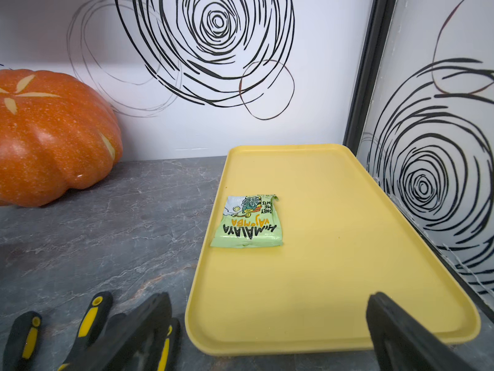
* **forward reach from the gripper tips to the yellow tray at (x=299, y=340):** 0.043 m.
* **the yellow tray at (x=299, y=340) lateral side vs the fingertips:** Right.
